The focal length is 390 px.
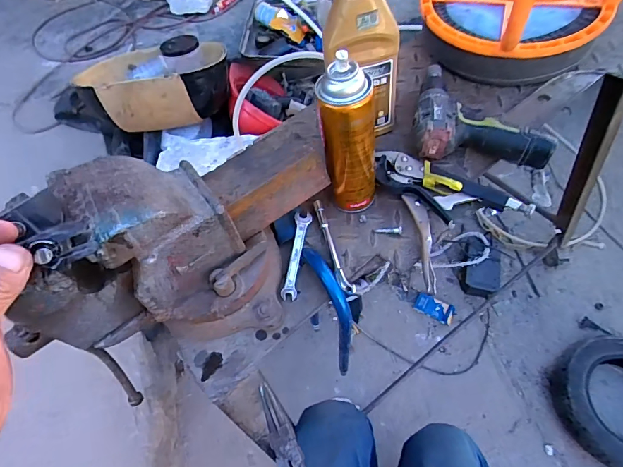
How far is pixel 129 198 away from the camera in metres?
0.33

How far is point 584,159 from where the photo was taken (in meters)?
0.84

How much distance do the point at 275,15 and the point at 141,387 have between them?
1079 mm

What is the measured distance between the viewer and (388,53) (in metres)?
0.48

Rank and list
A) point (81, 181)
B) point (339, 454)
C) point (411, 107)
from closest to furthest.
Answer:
point (81, 181)
point (339, 454)
point (411, 107)

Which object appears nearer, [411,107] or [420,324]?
[411,107]

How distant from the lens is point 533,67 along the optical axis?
1.804ft

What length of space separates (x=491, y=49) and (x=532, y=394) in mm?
876

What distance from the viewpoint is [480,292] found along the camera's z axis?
3.644 feet

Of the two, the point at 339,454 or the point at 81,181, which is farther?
the point at 339,454

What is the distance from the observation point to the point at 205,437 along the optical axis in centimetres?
100.4

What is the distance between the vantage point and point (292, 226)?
1.652 ft

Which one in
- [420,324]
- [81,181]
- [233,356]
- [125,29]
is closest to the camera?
[81,181]

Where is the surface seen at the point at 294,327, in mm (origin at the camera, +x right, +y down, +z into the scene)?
(-20, 109, 455)

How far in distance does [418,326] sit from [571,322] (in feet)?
1.38

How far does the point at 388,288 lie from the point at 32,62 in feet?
4.17

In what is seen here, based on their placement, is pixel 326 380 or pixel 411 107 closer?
pixel 411 107

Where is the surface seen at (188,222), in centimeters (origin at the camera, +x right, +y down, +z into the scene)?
(-11.3, -1.0, 36.4)

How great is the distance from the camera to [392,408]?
1.01 meters

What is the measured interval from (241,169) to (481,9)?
0.48 metres

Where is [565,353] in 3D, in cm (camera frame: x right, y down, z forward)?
(66.3, 31.2, 102.1)

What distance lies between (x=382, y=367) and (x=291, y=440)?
2.644ft

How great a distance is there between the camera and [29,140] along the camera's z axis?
3.582 feet
